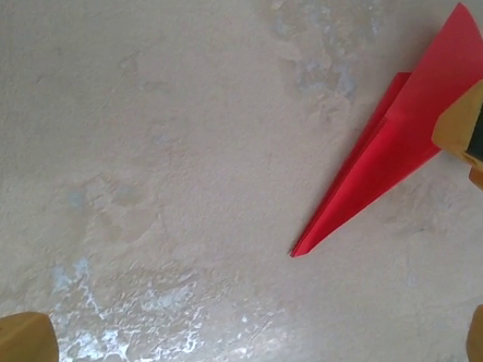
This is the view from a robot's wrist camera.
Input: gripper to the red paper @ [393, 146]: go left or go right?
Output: Right
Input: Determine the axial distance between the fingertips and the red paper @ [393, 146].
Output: About 167 millimetres
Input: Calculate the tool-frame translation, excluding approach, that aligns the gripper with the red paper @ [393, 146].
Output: 81 millimetres to the right, 26 millimetres down
